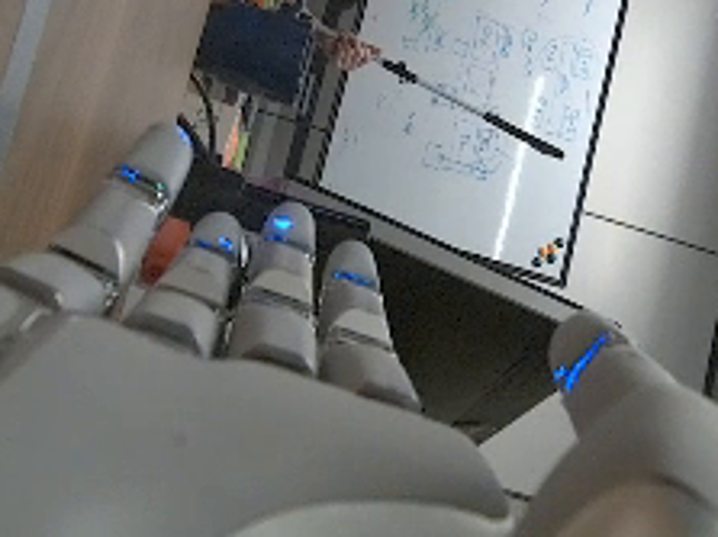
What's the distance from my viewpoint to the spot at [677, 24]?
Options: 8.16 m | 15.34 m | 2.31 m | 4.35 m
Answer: 2.31 m
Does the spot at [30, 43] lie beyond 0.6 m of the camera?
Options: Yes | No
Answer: No
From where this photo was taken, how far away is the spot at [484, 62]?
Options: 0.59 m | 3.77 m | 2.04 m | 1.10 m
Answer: 2.04 m
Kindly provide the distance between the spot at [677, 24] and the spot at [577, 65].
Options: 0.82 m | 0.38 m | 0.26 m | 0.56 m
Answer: 0.56 m
